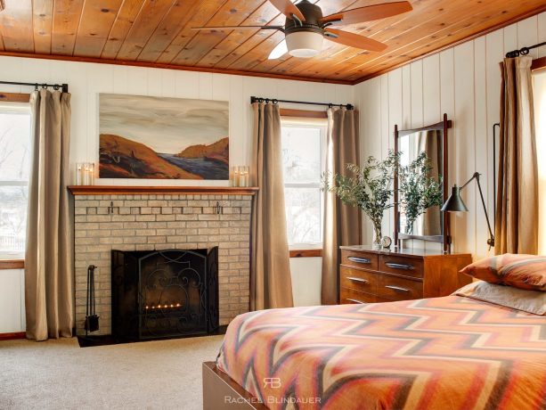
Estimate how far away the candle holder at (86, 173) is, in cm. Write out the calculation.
Edges: (85, 162), (85, 185)
Actual size ≈ 20.6 cm
Size in the image = 185 - 162 = 23 px
Focal length ≈ 580 px
Distance from the camera = focal length * actual size / size in the image = 580 * 20.6 / 23 = 519.5 cm
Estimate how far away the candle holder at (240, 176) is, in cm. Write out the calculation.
Edges: (240, 165), (240, 187)
Actual size ≈ 21.5 cm
Size in the image = 187 - 165 = 22 px
Distance from the camera = focal length * actual size / size in the image = 580 * 21.5 / 22 = 566.8 cm
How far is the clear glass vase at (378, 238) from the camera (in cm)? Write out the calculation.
Edges: (377, 227), (377, 249)
Actual size ≈ 20.1 cm
Size in the image = 249 - 227 = 22 px
Distance from the camera = focal length * actual size / size in the image = 580 * 20.1 / 22 = 529.9 cm
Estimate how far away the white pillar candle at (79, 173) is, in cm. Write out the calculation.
Edges: (78, 163), (78, 185)
Actual size ≈ 19.6 cm
Size in the image = 185 - 163 = 22 px
Distance from the camera = focal length * actual size / size in the image = 580 * 19.6 / 22 = 516.7 cm
